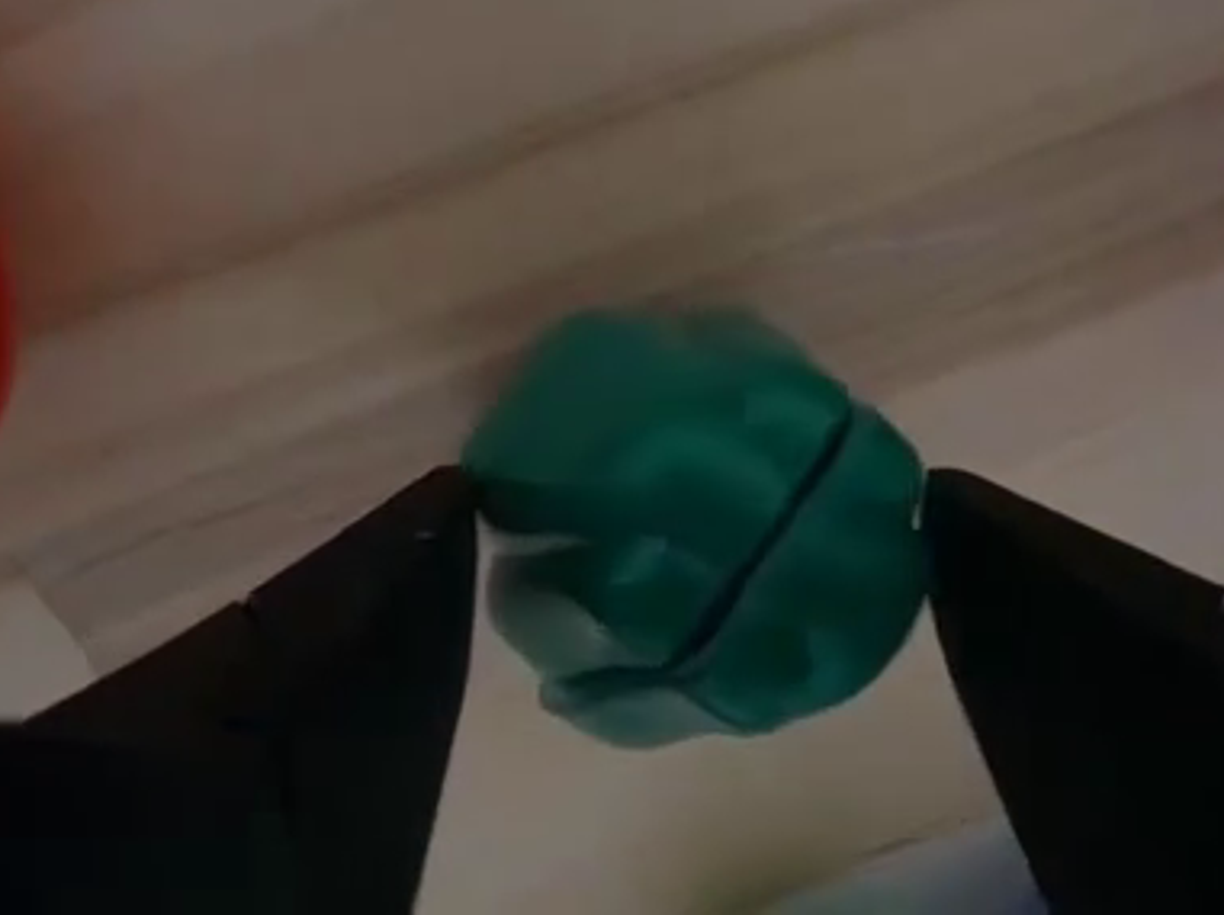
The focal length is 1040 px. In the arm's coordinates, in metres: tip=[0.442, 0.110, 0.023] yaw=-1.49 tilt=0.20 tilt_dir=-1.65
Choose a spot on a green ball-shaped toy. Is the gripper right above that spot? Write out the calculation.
Green ball-shaped toy: at (698, 483)
Going straight down, the gripper lands at: (703, 527)
Offset right in the picture ≈ -0.003 m
Offset up in the picture ≈ 0.010 m
Picture right, in the arm's axes = (cos(yaw), sin(yaw)) = (cos(-1.49), sin(-1.49)) = (0.081, -0.997)
Picture up, in the arm's axes = (-sin(yaw), cos(yaw)) = (0.997, 0.081)
Move = offset right × picture right + offset up × picture up = -0.003 × (0.081, -0.997) + 0.010 × (0.997, 0.081) = (0.010, 0.004) m
Target = tip + move = (0.442, 0.110) + (0.010, 0.004) = (0.452, 0.114) m
Length of the move = √(0.010² + 0.004²) = 0.011 m
Lined up (within 0.02 m)? 0.011 < 0.02, so yes
